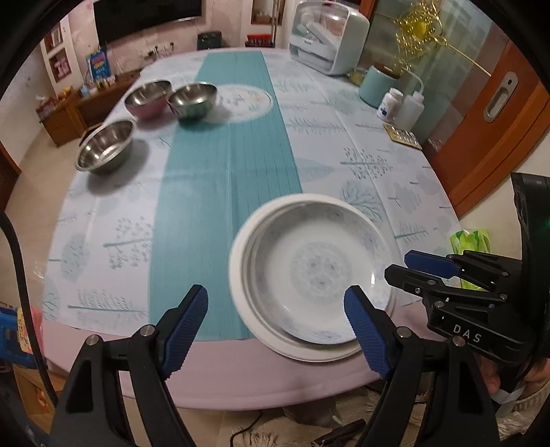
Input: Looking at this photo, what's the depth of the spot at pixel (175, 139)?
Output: approximately 35.7 cm
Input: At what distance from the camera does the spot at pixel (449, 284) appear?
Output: approximately 28.2 cm
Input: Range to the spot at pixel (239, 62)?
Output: approximately 56.7 cm
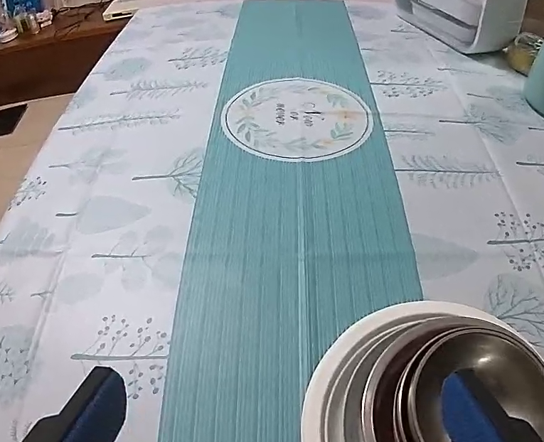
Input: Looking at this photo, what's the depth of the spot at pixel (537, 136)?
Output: approximately 56.7 cm
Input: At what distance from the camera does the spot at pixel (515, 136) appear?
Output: approximately 56.4 cm
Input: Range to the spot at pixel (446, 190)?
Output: approximately 48.5 cm
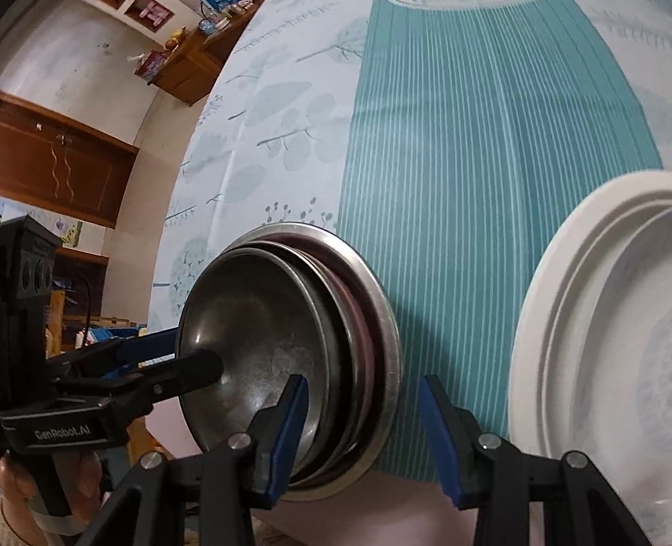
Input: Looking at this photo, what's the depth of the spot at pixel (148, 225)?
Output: approximately 200.3 cm
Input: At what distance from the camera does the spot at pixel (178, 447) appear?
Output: approximately 25.5 cm
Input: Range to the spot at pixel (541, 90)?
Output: approximately 15.2 cm
